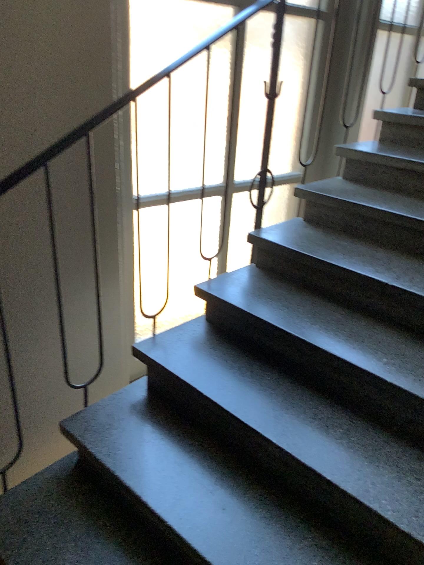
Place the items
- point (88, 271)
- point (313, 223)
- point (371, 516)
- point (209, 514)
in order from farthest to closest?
1. point (313, 223)
2. point (88, 271)
3. point (209, 514)
4. point (371, 516)

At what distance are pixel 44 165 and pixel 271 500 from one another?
126 centimetres

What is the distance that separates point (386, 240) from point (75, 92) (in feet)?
4.27

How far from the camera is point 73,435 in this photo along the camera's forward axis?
4.95 ft

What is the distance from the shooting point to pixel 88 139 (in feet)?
5.51

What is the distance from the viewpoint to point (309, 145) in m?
2.65

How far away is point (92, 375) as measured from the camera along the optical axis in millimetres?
2086

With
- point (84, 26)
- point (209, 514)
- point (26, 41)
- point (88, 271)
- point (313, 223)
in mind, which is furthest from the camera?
point (313, 223)

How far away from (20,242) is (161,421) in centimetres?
79

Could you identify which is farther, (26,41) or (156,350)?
(156,350)

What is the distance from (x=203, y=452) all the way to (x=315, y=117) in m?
1.87

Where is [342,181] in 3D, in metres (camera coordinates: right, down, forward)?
(0.63, -0.46, 2.26)

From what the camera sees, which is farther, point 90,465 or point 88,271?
point 88,271

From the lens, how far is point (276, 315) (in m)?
1.67

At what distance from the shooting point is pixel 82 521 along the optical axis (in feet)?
4.63

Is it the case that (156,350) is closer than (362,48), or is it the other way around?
(156,350)

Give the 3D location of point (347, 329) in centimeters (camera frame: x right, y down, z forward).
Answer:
(47, 18, 162)

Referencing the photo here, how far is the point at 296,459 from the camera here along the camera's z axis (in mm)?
1302

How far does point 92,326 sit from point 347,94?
6.36 ft

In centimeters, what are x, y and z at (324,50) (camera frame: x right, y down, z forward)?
(59, -118, 245)

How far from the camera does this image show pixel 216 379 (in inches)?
62.1

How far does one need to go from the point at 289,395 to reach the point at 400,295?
1.73ft

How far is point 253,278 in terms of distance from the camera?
77.2 inches
